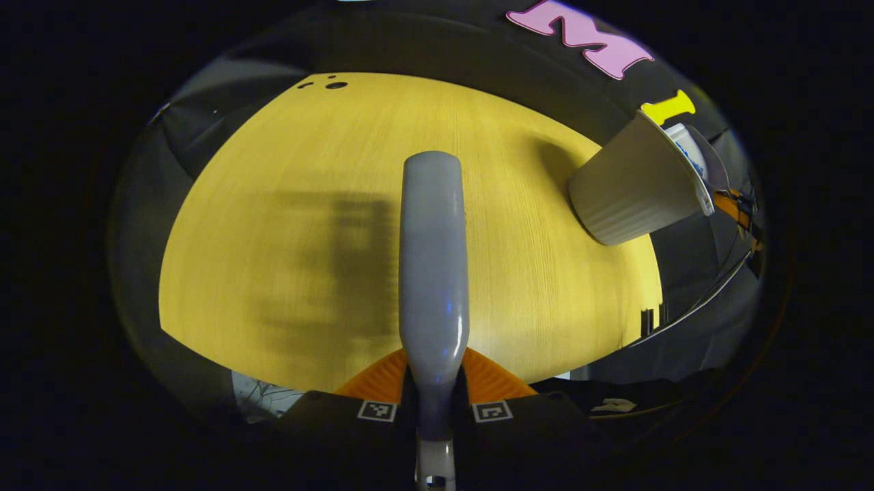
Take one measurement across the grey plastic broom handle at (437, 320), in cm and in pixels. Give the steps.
Real span ≈ 3.3 cm
Edge pixels: (399, 322), (468, 320)
Span in the image = √((468 − 399)² + (322 − 320)²) = 69 px
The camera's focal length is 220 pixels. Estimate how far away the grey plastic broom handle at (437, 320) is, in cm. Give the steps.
Depth = focal length × real span / span in the image = 220 × 3.3 / 69 = 10.5 cm
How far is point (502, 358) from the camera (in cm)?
20.7
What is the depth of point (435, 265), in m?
0.103
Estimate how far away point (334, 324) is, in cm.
17.8
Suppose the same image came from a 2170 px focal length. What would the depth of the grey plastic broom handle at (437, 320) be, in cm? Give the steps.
Depth = focal length × real span / span in the image = 2170 × 3.3 / 69 = 103.8 cm
